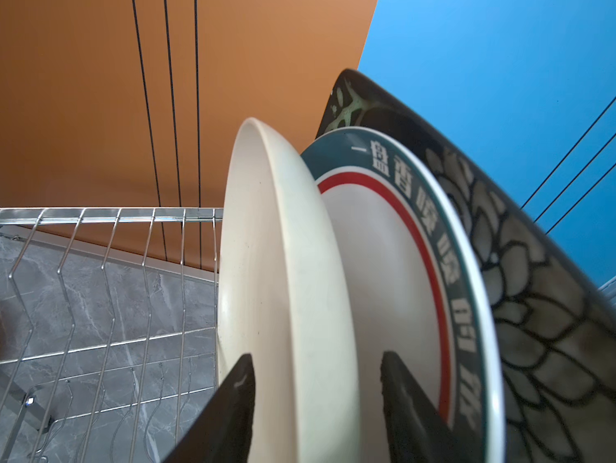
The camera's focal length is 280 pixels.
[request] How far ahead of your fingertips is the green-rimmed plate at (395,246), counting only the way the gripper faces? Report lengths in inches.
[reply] 1.4
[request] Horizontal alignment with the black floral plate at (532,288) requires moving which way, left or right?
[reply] right
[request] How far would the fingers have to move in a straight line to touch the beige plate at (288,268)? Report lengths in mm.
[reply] 45
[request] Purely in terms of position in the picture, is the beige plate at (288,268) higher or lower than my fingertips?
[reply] higher
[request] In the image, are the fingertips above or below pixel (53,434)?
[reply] above
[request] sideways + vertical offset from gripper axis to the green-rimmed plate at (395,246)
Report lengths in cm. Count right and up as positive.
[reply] (3.4, 2.0)
